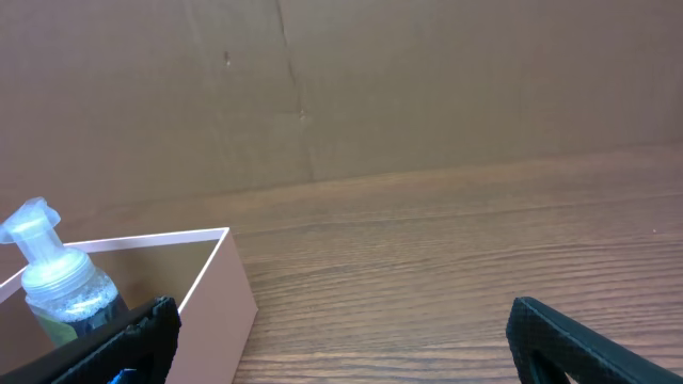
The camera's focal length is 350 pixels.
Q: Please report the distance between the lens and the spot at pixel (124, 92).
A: roughly 58.6 cm
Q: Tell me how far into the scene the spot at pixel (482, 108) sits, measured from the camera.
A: roughly 57.0 cm
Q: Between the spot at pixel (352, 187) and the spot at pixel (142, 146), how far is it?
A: roughly 39.1 cm
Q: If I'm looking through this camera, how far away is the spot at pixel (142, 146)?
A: roughly 63.0 cm
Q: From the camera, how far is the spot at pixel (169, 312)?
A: roughly 9.1 cm
